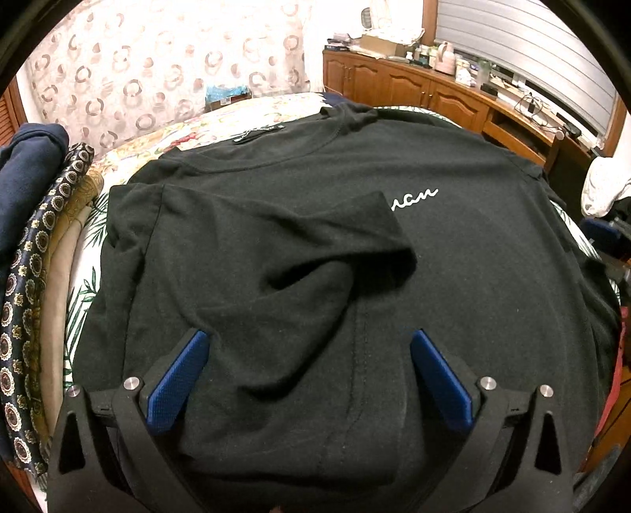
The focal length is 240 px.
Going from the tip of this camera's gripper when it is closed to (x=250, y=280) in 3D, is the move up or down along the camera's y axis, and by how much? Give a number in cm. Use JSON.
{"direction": "up", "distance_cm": 2.7}

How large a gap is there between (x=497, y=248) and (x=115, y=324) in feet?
0.850

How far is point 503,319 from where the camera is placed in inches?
4.32

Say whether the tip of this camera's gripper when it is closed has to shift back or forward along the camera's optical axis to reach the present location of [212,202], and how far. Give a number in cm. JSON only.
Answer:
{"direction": "forward", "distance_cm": 3.1}

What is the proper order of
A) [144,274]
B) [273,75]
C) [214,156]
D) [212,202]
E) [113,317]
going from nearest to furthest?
[113,317] < [144,274] < [212,202] < [214,156] < [273,75]

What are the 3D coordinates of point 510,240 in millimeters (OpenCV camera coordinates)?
(160, -21, 145)

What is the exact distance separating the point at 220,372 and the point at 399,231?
4.10 inches

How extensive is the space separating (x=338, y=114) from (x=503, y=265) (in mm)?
234

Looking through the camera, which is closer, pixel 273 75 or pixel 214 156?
pixel 214 156

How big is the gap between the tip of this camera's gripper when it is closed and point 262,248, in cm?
5.2

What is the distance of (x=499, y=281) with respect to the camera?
0.125 meters

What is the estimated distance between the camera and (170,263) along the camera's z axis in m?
0.133

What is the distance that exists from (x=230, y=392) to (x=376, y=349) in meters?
0.068

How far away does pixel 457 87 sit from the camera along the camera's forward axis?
83.3 centimetres

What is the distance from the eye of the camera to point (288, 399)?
0.306 ft

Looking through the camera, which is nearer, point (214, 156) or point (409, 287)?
point (409, 287)

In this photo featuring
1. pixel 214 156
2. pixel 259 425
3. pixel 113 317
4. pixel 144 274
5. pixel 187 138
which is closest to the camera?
pixel 259 425

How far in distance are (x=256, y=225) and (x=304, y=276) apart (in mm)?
54

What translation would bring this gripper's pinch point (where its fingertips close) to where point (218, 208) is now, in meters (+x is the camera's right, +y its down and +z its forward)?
(-0.062, -0.074, 0.027)

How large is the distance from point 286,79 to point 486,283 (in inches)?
82.67

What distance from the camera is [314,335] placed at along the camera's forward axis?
9.9 cm

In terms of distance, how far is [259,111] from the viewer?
3.224 ft

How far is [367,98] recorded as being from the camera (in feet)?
4.688

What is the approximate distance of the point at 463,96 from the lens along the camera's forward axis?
83.1 cm

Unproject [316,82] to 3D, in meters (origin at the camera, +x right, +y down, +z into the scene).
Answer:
(0.068, -1.602, 1.693)

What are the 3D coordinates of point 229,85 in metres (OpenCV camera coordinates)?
(-0.607, -1.377, 1.407)

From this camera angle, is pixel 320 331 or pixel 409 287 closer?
pixel 320 331
